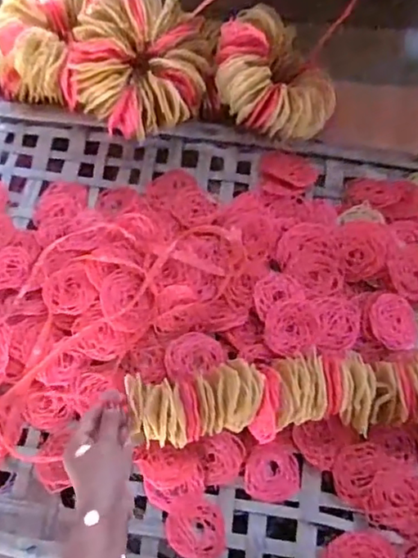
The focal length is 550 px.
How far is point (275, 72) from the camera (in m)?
0.72
